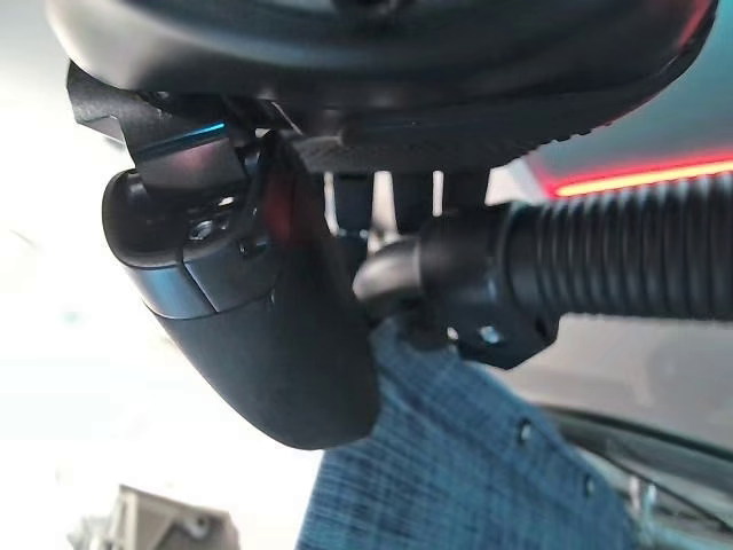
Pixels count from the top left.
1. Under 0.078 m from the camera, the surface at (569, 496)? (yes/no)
no
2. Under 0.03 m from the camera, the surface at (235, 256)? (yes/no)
no
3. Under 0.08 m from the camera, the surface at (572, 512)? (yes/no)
no
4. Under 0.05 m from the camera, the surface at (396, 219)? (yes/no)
no
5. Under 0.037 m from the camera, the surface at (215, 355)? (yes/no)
no
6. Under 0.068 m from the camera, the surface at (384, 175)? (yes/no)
no
